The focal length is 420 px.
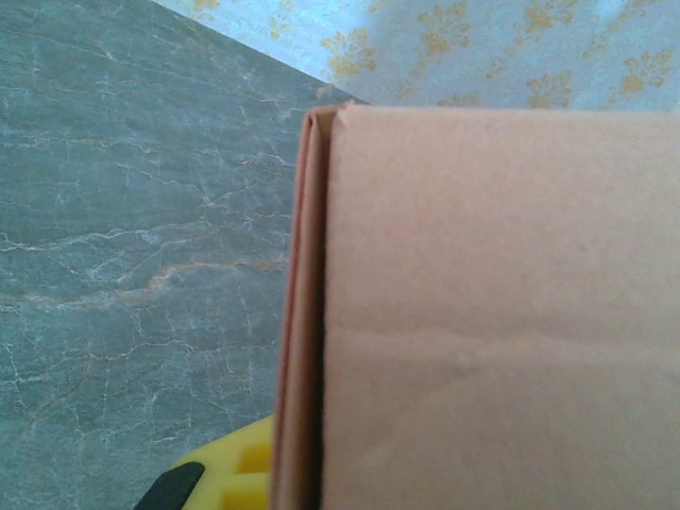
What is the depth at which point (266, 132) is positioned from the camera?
0.34 metres

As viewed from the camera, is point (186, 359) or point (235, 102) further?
point (235, 102)

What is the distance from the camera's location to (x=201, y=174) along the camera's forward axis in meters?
0.28

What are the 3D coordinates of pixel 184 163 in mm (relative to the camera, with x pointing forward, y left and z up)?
(279, 101, 62)

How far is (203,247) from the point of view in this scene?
0.25m

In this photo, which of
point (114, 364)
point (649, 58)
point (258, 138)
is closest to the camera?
point (114, 364)

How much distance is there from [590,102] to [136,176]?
18.50 inches

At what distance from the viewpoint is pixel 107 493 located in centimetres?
16.4

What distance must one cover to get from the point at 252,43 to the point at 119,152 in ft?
0.68

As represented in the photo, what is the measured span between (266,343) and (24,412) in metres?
0.11

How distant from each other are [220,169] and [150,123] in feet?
0.18

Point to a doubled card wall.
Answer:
(303, 319)

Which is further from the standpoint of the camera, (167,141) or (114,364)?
(167,141)

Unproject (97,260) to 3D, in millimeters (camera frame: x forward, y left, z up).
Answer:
(214, 122, -3)

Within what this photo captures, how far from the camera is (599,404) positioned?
0.03 meters

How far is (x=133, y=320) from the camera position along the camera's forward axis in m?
0.21

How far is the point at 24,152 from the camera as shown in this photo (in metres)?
0.23

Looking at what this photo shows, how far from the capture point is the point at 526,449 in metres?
0.03
